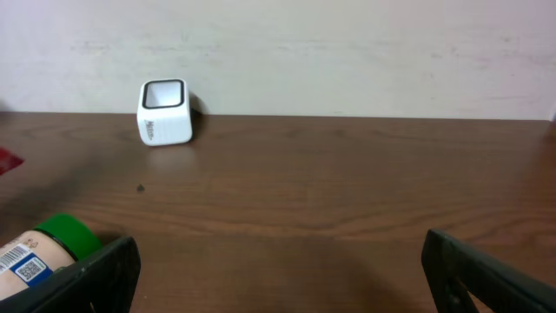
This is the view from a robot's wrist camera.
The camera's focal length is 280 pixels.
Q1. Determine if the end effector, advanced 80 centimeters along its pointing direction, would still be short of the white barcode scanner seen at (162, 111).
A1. no

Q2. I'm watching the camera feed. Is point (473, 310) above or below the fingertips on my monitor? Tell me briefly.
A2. Point (473, 310) appears below the fingertips in the photo.

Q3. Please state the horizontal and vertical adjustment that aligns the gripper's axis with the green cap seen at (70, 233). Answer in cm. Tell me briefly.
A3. You'd move 17.7 centimeters to the left and 9.0 centimeters down.

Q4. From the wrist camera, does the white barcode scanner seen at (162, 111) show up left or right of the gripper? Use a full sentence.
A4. To bring the tool in line with the white barcode scanner seen at (162, 111), nudge it left.

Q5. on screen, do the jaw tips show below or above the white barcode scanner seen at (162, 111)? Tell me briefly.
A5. In the photo, the jaw tips are below the white barcode scanner seen at (162, 111).

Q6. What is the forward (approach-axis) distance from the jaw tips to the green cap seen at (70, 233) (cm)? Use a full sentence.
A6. Depth-wise, along the approach, the green cap seen at (70, 233) lies in front of the fingers by 11.8 centimeters.

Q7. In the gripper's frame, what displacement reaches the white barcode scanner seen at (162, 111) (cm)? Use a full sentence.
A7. Shift 19.1 centimeters to the left, 5.7 centimeters down and 38.4 centimeters forward.

